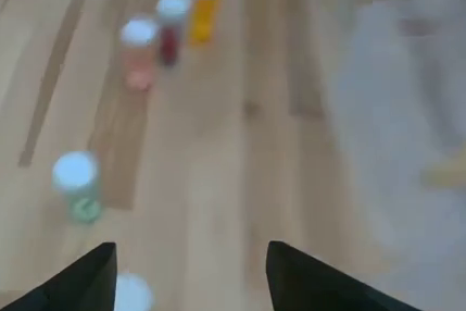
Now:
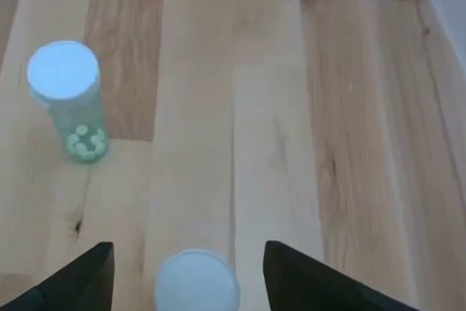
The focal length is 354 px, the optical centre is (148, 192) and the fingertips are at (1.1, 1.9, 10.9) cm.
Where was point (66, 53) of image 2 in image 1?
[77, 162]
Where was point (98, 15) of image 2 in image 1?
[101, 122]
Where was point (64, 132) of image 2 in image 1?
[72, 201]
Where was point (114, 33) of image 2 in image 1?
[110, 135]
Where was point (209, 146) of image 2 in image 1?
[171, 216]
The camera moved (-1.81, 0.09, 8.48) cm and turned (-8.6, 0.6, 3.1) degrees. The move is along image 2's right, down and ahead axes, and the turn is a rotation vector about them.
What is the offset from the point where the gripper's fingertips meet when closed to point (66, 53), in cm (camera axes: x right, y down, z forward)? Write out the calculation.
Match in image 1: (77, 162)
Lens distortion: small
Corrected for the turn = (77, 162) rotated by (8.6, -0.6, -3.1) degrees = (68, 111)
Shift in y = 111 - 53 = 58 px
Pixels from centre = 111 - 192 = -81 px
Depth = (focal length × move down - pixels from centre × move ahead) / shift = (354 × 0.09 - (-81) × 8.48) / 58 = (31.86 - (-686.88)) / 58 = 718.74 / 58 = 12.4 cm
Right of the camera = (x - centre x) × depth / focal length = (66 - 148) × 12.4 / 354 = -2.9 cm
Down from the camera = (y - centre y) × depth / focal length = (53 - 192) × 12.4 / 354 = -4.9 cm
From the fingertips = (right, down, depth) - fingertips = (-2.9, -4.9, 12.4) - (1.1, 1.9, 10.9) = (-4.0, -6.8, 1.5) cm
Between the fingers? no
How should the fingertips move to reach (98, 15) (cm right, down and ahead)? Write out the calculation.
Match in image 1: (101, 122)
Lens distortion: small
Corrected for the turn = (101, 122) rotated by (8.6, -0.6, -3.1) degrees = (90, 67)
Shift in y = 67 - 15 = 52 px
Pixels from centre = 67 - 192 = -125 px
Depth = (focal length × move down - pixels from centre × move ahead) / shift = (354 × 0.09 - (-125) × 8.48) / 52 = (31.86 - (-1060)) / 52 = 1091.86 / 52 = 21.0 cm
Right of the camera = (x - centre x) × depth / focal length = (98 - 148) × 21.0 / 354 = -3.0 cm
Down from the camera = (y - centre y) × depth / focal length = (15 - 192) × 21.0 / 354 = -10.5 cm
From the fingertips = (right, down, depth) - fingertips = (-3.0, -10.5, 21.0) - (1.1, 1.9, 10.9) = (-4.1, -12.4, 10.1) cm
Between the fingers? no
